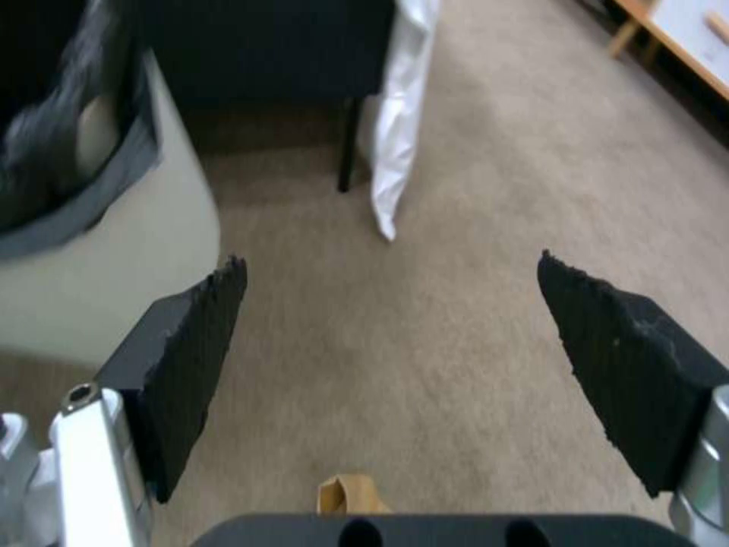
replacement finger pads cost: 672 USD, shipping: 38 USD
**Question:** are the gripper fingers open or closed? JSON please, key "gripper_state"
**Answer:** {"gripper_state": "open"}

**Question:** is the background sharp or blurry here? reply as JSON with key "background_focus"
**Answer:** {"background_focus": "blurry"}

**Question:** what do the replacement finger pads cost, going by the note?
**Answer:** The replacement finger pads cost 672 USD.

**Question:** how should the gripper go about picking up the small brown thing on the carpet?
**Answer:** Center it between the fingers and close gently, since it looks light and could crush easily.

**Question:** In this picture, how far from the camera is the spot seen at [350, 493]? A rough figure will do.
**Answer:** Approximately 46cm.

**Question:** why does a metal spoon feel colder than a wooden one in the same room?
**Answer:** Metal conducts heat away from your hand faster than wood does, so it feels colder at the same temperature.

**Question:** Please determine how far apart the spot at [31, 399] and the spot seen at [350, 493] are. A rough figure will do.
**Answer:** Approximately 42cm.

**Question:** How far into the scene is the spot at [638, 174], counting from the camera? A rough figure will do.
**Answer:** Approximately 112cm.

